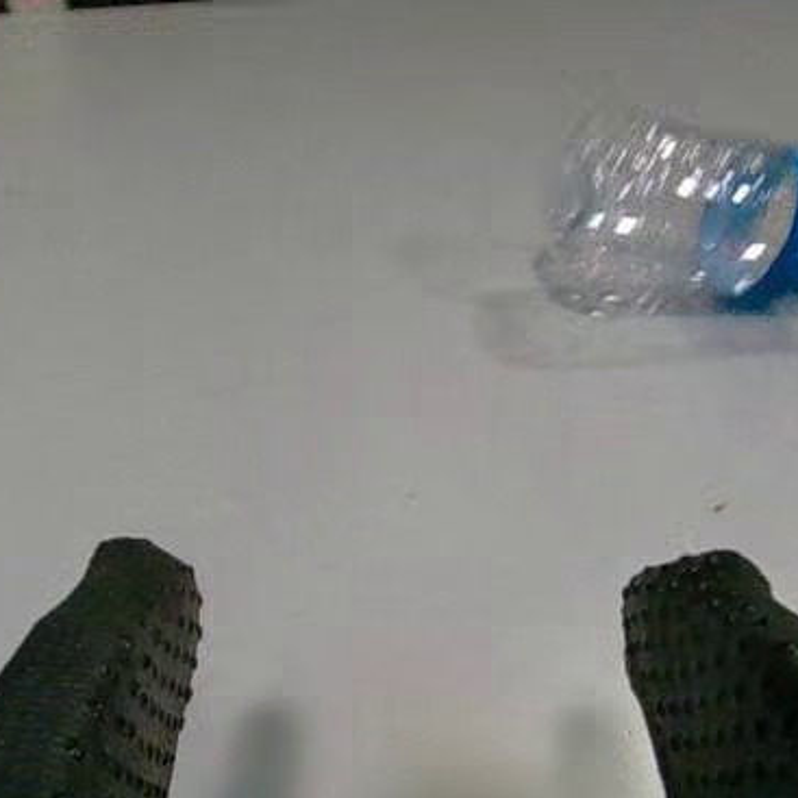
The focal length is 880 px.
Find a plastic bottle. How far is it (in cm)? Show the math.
Location: (679, 218)
Opposite edges: (746, 140), (746, 309)
Apparent size = 309 - 140 = 169 px
Physical size ~ 5.3 cm
Distance = focal length * physical size / apparent size = 880 * 5.3 / 169 = 27.6 cm
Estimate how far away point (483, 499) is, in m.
0.221
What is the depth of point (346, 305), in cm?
29.5
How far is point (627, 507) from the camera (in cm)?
22.1
